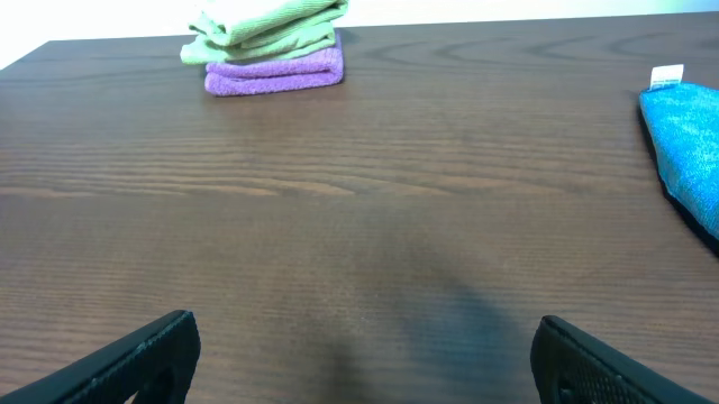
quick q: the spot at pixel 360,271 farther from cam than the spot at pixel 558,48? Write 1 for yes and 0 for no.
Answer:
0
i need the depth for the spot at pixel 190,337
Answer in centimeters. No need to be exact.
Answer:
9 cm.
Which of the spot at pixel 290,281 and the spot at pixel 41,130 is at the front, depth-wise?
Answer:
The spot at pixel 290,281.
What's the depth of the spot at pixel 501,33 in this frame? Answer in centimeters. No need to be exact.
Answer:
49 cm.
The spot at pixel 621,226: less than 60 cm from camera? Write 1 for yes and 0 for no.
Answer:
1
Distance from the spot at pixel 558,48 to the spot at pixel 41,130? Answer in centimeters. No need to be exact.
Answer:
60 cm.
